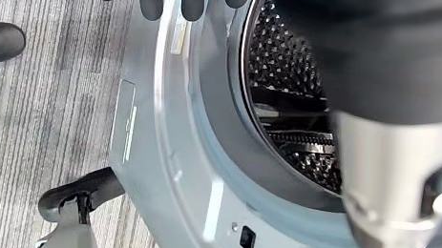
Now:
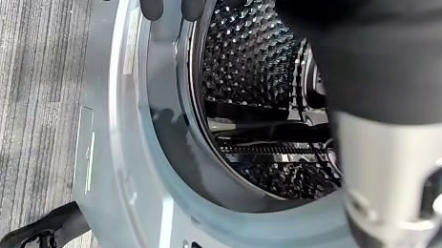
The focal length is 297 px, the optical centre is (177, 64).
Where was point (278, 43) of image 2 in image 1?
hidden
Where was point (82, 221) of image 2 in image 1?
[115, 186]
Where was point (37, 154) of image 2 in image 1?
[77, 120]
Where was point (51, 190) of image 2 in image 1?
[88, 155]
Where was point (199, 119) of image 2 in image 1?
[248, 105]
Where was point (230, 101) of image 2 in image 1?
[272, 87]
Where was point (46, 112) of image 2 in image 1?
[87, 81]
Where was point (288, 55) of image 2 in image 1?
hidden
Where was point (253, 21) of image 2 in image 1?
hidden
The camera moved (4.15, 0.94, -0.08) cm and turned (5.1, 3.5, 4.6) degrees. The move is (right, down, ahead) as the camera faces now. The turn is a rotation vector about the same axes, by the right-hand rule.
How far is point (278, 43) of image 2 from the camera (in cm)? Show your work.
Match in image 1: hidden, so can't triangulate
Depth by eye ≈ 60.4 cm
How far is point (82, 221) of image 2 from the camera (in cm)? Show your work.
Match in image 1: (115, 186)
Lens distortion: small
Corrected for the turn = (115, 186) rotated by (-5.1, -3.5, -4.6) degrees = (104, 226)
Disparity in x = 104 - 82 = 22 px
Pixels from centre = 104 - 177 = -73 px
Depth = (focal length * move right - pixels from centre * move ahead) / disparity = (297 * 4.15 - (-73) * (-0.08)) / 22 = (1232.55 - 5.84) / 22 = 1226.71 / 22 = 55.8 cm
